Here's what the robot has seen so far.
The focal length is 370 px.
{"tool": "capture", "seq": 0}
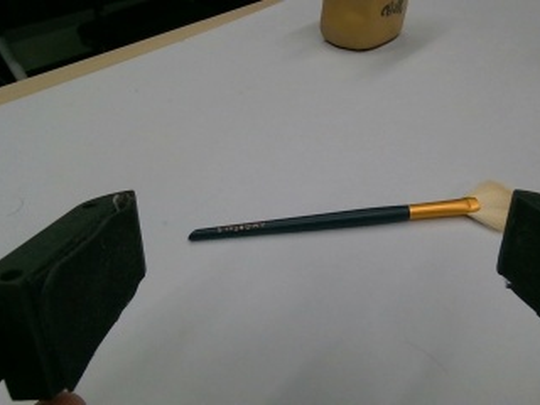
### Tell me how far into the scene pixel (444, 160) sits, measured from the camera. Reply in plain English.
About 21.3 cm.

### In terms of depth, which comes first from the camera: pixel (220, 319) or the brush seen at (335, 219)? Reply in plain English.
The nearer one is pixel (220, 319).

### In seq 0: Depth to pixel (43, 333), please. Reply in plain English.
That's 6.2 cm.

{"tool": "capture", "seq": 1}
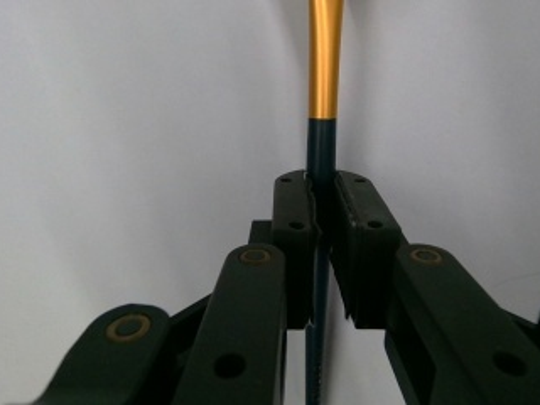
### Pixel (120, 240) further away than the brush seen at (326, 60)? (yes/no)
Yes

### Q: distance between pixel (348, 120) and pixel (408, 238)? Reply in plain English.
About 4.3 cm apart.

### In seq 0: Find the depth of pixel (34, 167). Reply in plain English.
Maybe 24.9 cm.

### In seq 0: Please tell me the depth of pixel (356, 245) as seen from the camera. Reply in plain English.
That's 17.4 cm.

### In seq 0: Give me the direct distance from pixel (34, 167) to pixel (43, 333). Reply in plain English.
Somewhere around 22.5 cm.

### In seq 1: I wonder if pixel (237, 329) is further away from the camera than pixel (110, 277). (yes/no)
No

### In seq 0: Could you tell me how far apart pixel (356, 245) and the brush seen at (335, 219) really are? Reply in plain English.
About 1.7 cm.

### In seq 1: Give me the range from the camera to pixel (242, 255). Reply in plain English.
7.1 cm from the camera.

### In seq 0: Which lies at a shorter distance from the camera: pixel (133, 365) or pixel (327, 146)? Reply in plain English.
Pixel (133, 365), by the look of it.

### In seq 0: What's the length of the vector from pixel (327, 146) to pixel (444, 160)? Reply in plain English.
Roughly 7.2 cm.

